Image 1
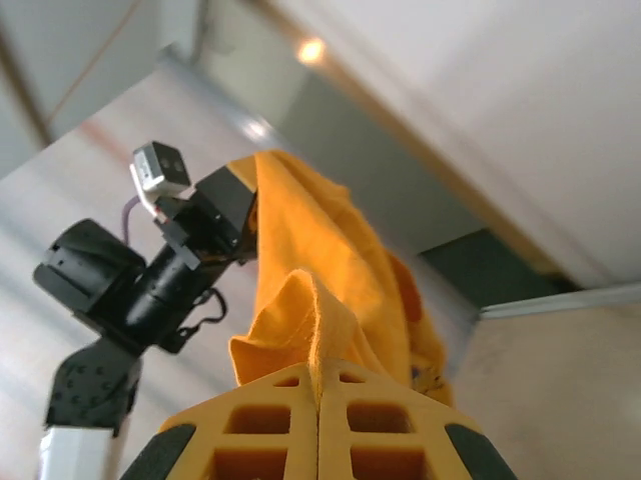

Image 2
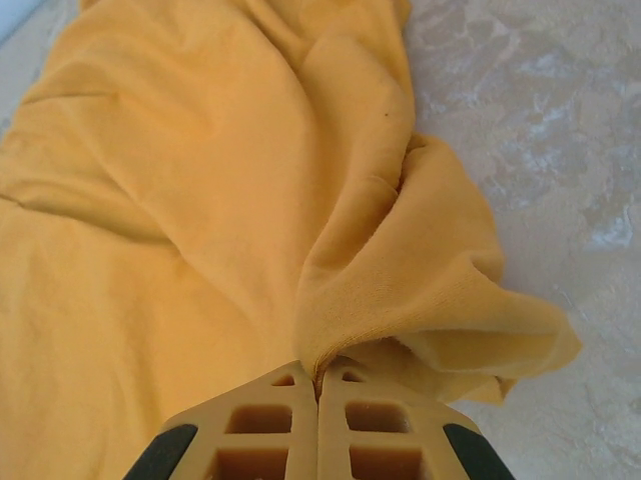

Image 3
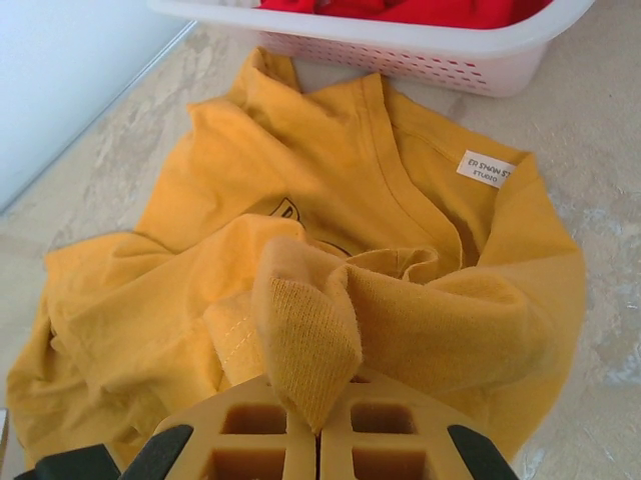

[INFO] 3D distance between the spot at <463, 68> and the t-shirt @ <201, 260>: 23.9cm.
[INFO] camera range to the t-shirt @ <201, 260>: 33.0cm.
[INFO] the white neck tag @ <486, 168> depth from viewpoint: 26.1cm.
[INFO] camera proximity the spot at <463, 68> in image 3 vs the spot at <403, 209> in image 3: The spot at <463, 68> in image 3.
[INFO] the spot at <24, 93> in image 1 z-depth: 217.7cm.
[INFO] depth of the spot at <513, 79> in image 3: 23.7cm.
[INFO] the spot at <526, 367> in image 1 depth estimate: 71.2cm.
